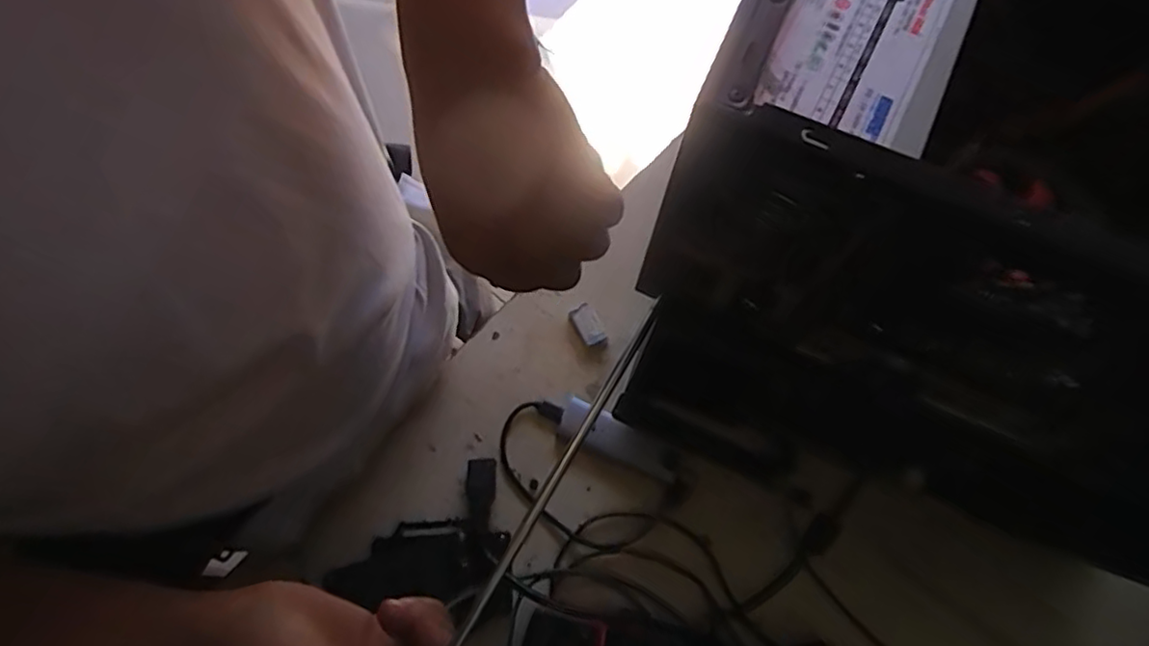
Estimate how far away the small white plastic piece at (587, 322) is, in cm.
57.0
